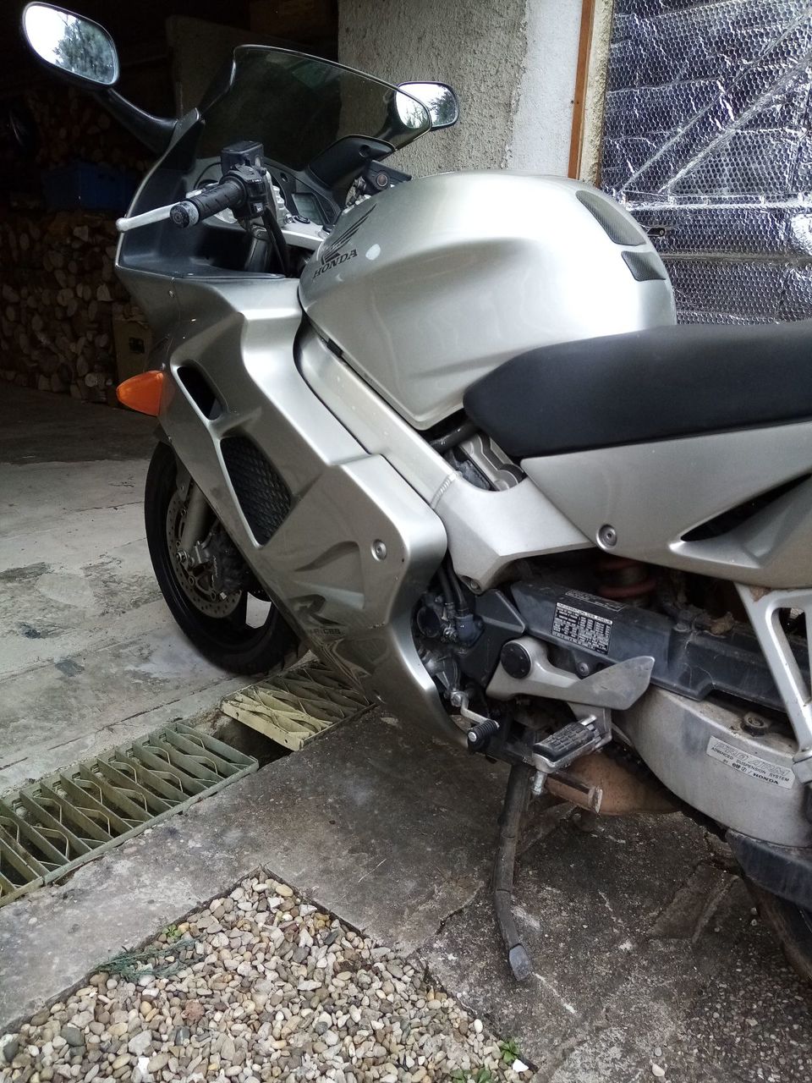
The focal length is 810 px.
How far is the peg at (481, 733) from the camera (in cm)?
112.6
